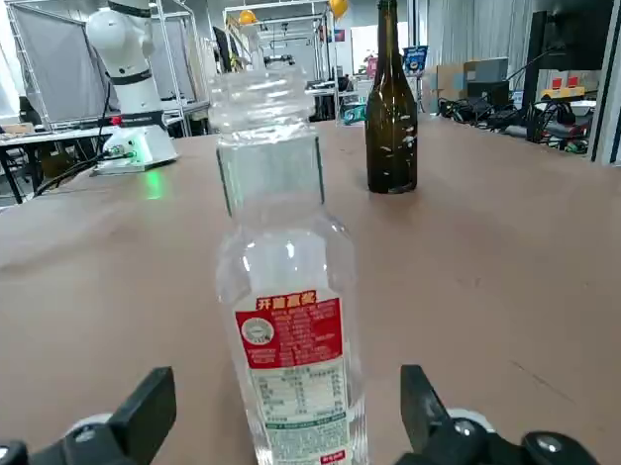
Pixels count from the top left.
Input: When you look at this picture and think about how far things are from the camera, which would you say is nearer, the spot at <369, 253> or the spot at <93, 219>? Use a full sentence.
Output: Of the spot at <369, 253> and the spot at <93, 219>, the one in front from the camera's view is the spot at <369, 253>.
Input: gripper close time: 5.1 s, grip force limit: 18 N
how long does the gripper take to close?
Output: It takes 5.1 s to close.
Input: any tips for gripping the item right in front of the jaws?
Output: Close gently around the body and keep it upright, since it looks like smooth, clear glass or plastic that could slip or break.
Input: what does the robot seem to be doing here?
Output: Reaching to grasp a clear bottle.
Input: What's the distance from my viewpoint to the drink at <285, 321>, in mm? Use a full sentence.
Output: The z-distance from the camera to the drink at <285, 321> is 148 mm.
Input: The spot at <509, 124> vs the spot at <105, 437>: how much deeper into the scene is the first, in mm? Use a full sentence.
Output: The front-to-back separation from the spot at <105, 437> back to the spot at <509, 124> is 1083 mm.
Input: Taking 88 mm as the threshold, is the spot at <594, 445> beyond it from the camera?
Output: Yes.
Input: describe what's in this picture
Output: A gripper's two black fingers are near a clear bottle with a red and white label on a brownish tabletop, with a dark bottle behind it and a white robot arm in the lab background.
